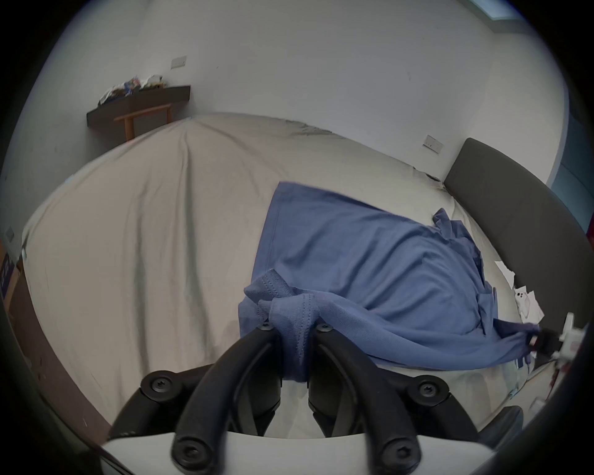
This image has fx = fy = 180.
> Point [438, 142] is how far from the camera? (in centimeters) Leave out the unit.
94.4
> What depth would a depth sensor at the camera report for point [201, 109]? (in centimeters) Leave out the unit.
106.3
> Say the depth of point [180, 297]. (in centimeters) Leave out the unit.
16.6
